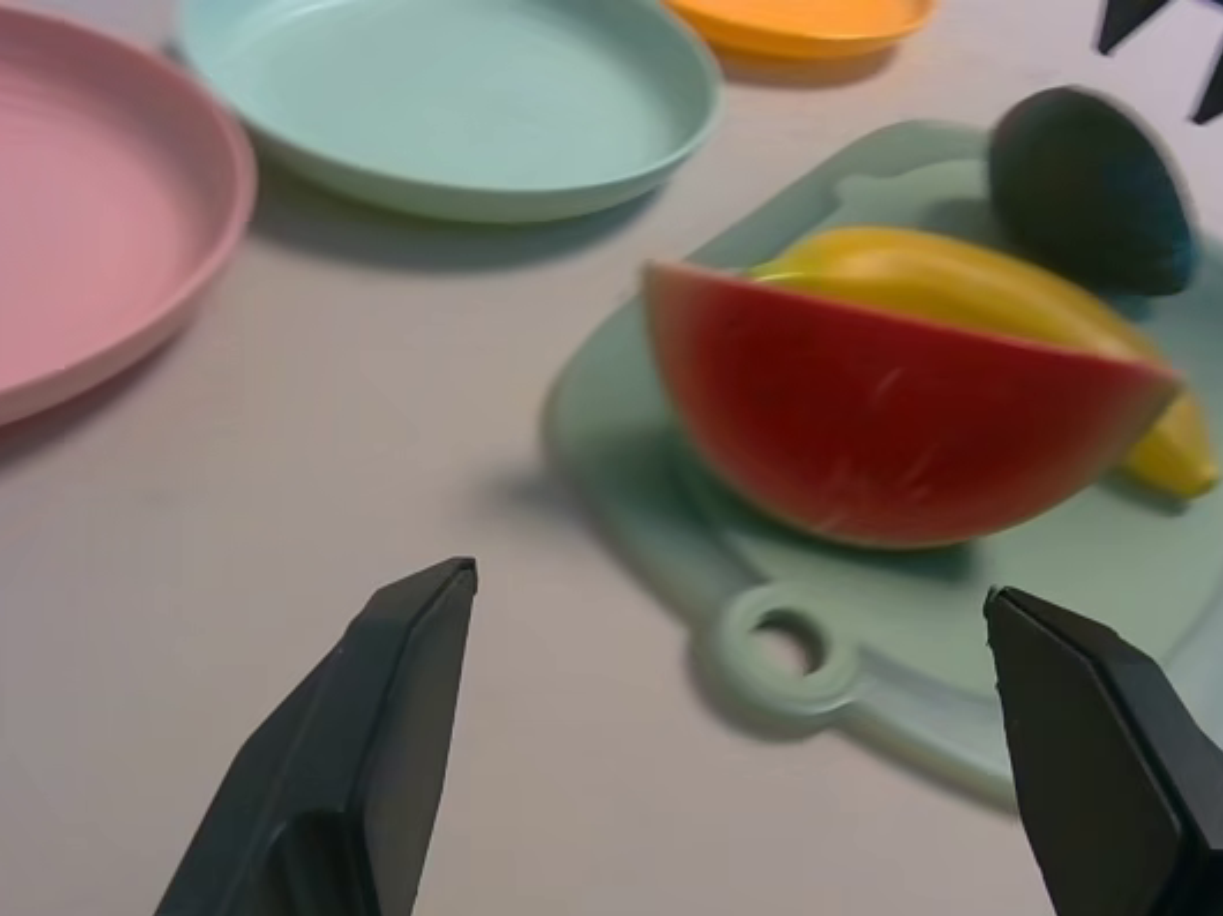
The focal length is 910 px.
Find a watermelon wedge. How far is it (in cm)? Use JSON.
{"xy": [873, 428], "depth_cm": 22.2}
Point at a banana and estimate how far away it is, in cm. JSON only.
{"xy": [924, 275], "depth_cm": 30.3}
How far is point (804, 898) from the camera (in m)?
0.20
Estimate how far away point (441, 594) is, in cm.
11.2
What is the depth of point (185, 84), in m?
0.29
